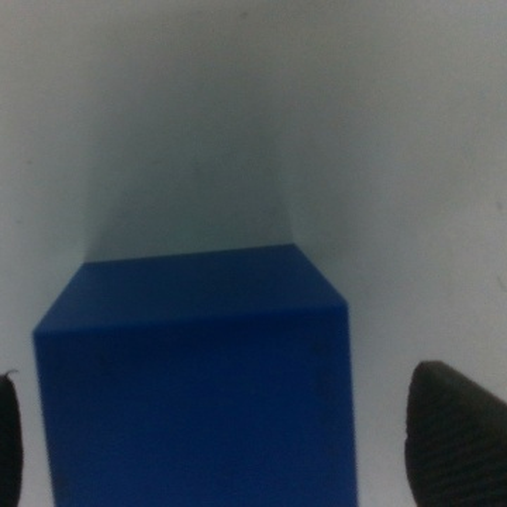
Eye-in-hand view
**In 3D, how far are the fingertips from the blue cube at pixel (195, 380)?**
It's 1.9 cm.

